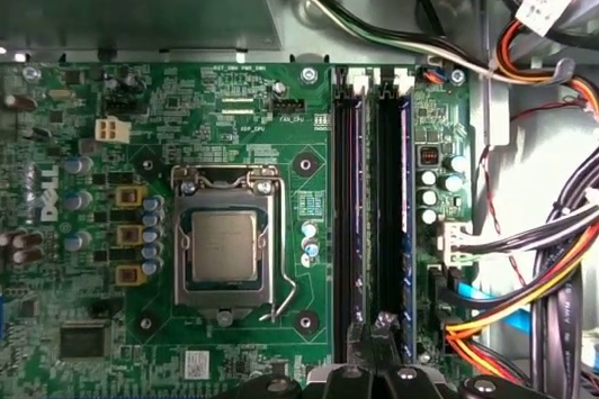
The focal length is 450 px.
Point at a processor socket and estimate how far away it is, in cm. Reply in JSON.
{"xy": [223, 254], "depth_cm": 20.5}
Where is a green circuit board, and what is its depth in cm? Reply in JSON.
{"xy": [267, 117], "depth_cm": 21.5}
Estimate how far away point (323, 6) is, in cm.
20.7
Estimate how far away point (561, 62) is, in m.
0.186
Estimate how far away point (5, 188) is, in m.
0.209
